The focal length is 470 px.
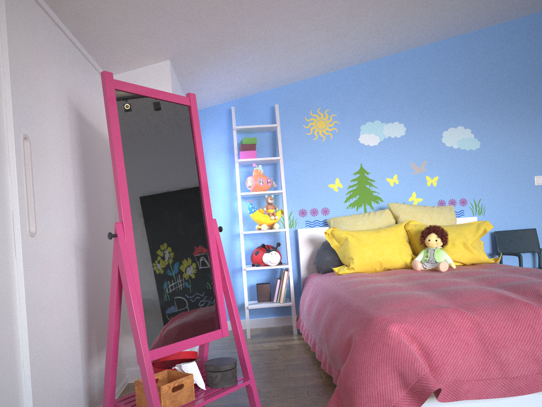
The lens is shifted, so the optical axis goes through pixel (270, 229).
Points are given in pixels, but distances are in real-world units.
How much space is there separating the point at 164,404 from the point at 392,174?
2938 mm

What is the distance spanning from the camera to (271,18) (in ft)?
8.50

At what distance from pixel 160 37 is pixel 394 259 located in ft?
6.81

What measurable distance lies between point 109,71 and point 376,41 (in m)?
2.00

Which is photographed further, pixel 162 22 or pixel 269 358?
pixel 269 358

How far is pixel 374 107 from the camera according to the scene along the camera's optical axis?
4035mm

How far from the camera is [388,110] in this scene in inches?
159

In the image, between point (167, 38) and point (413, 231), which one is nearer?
point (167, 38)

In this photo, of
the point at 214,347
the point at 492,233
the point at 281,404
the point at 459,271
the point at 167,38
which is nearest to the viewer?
the point at 281,404

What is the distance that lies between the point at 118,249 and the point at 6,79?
26.5 inches

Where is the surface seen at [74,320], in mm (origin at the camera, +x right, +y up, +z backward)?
(-808, -376, -1927)

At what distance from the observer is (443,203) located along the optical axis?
4.07m

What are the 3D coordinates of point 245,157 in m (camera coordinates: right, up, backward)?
(-0.20, 0.57, -3.73)

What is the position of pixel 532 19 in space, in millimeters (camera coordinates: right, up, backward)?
(2309, 1845, -4134)

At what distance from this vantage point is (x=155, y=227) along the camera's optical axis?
1.92 meters

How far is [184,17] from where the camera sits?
2.27 m

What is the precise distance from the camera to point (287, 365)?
282cm

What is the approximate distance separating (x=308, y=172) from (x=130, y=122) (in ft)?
7.46

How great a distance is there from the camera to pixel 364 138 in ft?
13.2

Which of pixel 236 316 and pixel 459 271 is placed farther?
pixel 459 271

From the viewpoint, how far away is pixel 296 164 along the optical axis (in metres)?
3.98

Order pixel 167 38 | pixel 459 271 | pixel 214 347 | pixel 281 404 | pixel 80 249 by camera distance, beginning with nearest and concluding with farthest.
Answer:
pixel 80 249 < pixel 281 404 < pixel 167 38 < pixel 459 271 < pixel 214 347

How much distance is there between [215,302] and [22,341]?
2.71 feet
